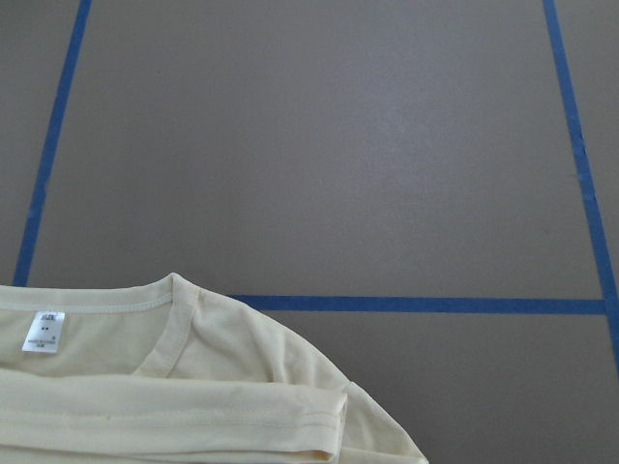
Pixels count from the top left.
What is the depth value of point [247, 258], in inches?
I'd estimate 11.9 inches.
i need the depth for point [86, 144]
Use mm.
The camera is 336 millimeters from point [86, 144].
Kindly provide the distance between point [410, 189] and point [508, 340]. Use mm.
I get 119 millimeters.
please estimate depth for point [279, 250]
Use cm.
It's 30.5 centimeters away.
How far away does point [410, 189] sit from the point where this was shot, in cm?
I'd say 32.1 centimeters.
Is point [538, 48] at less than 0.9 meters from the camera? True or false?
true
